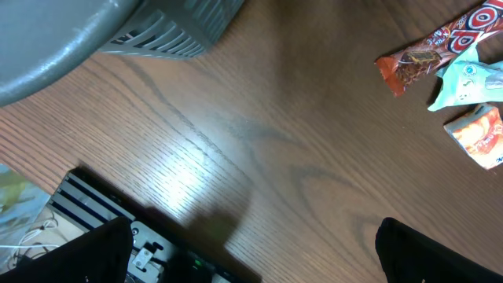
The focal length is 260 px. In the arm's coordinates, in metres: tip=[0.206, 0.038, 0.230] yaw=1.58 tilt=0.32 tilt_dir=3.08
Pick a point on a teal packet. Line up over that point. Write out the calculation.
Teal packet: at (472, 86)
Spot straight below the gripper: (247, 142)
Gap right in the image ≈ 0.252 m
Gap up in the image ≈ 0.072 m
Image right, in the arm's axes = (cos(yaw), sin(yaw)) = (cos(1.58), sin(1.58)) = (-0.009, 1.000)
Image up, in the arm's axes = (-sin(yaw), cos(yaw)) = (-1.000, -0.009)
Move = gap right × image right + gap up × image up = 0.252 × (-0.009, 1.000) + 0.072 × (-1.000, -0.009) = (-0.074, 0.251) m
Target = tip + move = (0.206, 0.038) + (-0.074, 0.251) = (0.132, 0.289) m
Distance to move = √((-0.074)² + 0.251²) = 0.262 m
Lined up to begin with (within 0.02 m)? 0.262 ≥ 0.02, so no
